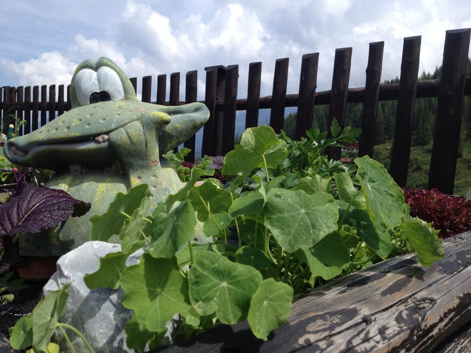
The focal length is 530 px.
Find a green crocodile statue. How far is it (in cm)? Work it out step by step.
Position in the image: (103, 149)
Edges: (20, 236), (197, 102)
Apparent size = √((197 − 20)² + (236 − 102)²) = 222 px
True size ≈ 44.9 cm
Depth = focal length × true size / apparent size = 530 × 44.9 / 222 = 107.2 cm
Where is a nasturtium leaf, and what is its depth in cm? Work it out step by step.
Position in the image: (154, 291)
Edges: (143, 254), (163, 327)
Apparent size = √((163 − 143)² + (327 − 254)²) = 76 px
True size ≈ 8.7 cm
Depth = focal length × true size / apparent size = 530 × 8.7 / 76 = 60.7 cm
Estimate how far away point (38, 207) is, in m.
0.924
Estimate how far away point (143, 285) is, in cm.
60.8
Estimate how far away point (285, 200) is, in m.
0.645
